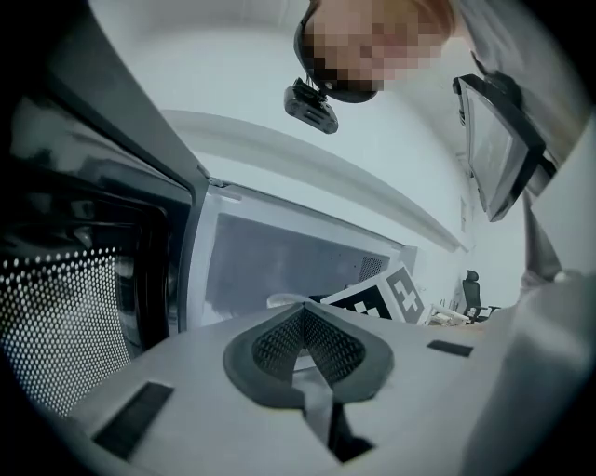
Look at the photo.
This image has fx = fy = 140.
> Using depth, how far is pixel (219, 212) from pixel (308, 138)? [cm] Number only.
65.5
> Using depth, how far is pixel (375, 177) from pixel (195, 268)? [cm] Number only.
87.3
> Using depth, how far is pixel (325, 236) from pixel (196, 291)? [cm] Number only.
15.3
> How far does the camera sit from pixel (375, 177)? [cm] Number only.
70.1
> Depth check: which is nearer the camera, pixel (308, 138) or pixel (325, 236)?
pixel (325, 236)
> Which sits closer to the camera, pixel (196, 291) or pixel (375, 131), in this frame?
pixel (196, 291)
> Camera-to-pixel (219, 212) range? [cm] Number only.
12.1
